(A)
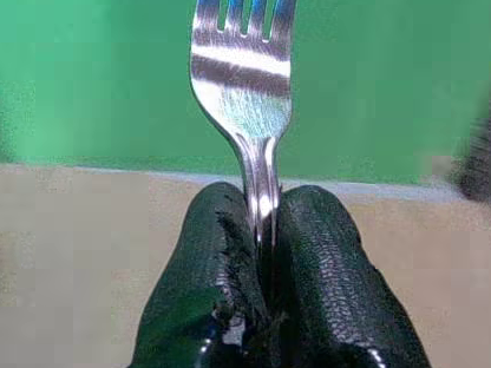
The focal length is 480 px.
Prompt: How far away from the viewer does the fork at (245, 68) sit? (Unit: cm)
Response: 11.5 cm

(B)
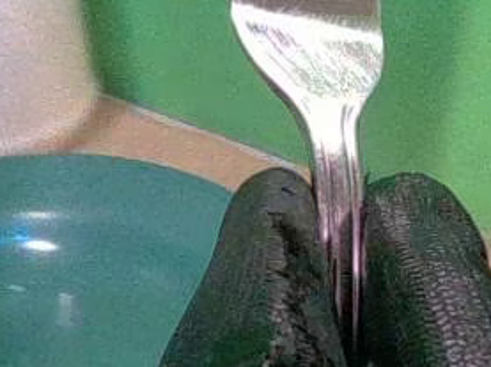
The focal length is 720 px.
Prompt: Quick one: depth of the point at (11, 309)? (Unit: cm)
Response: 27.3 cm

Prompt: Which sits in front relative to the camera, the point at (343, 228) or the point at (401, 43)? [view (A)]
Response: the point at (343, 228)

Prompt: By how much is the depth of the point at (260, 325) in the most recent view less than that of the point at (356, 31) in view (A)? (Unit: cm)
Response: 24.9 cm

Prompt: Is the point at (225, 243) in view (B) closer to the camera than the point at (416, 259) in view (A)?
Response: yes

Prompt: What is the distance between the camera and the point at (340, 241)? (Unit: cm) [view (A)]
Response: 7.4 cm

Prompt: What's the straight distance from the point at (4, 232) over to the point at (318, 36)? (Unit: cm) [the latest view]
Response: 21.1 cm

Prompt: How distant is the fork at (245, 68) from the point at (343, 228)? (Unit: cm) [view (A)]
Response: 5.3 cm

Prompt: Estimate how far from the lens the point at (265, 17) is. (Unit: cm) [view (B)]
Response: 11.6 cm

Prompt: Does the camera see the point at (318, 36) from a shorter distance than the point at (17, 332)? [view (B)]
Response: yes

